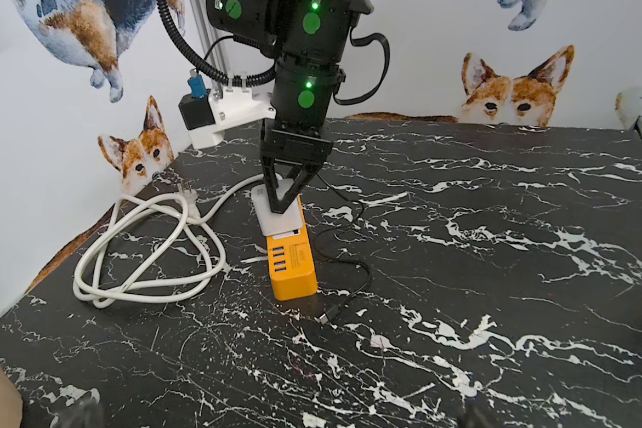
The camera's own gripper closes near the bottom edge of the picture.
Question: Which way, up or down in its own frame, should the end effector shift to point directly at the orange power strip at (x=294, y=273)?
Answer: down

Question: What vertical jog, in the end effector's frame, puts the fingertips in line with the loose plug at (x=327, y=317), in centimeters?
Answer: 16.7 down

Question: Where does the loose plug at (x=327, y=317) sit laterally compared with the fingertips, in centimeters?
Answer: 4.7 right

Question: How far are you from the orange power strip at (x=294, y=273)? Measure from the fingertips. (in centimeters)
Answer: 29.6

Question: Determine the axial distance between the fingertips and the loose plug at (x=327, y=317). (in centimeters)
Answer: 22.8

